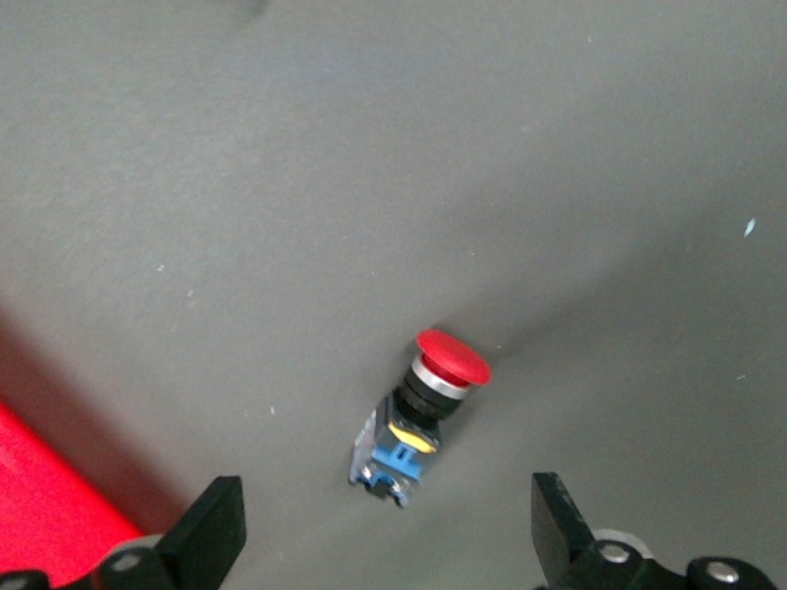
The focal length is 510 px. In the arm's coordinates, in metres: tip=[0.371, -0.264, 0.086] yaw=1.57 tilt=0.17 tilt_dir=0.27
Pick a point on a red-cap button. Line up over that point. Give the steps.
Red-cap button: pixel (418, 423)
Spot straight below the gripper: (392, 414)
Error right in the picture: about 0.012 m
Error up in the picture: about -0.005 m
Picture right, in the arm's axes = (cos(yaw), sin(yaw)) = (cos(1.57), sin(1.57)) = (0.001, 1.000)
Picture up, in the arm's axes = (-sin(yaw), cos(yaw)) = (-1.000, 0.001)
Move = error right * picture right + error up * picture up = 0.012 * (0.001, 1.000) + (-0.005) * (-1.000, 0.001) = (0.005, 0.012) m
Goal = tip + move = (0.371, -0.264) + (0.005, 0.012) = (0.376, -0.252) m
Distance to move = sqrt(0.005^2 + 0.012^2) = 0.013 m
Lined up before moving (within 0.02 m)? 0.013 < 0.02, so yes
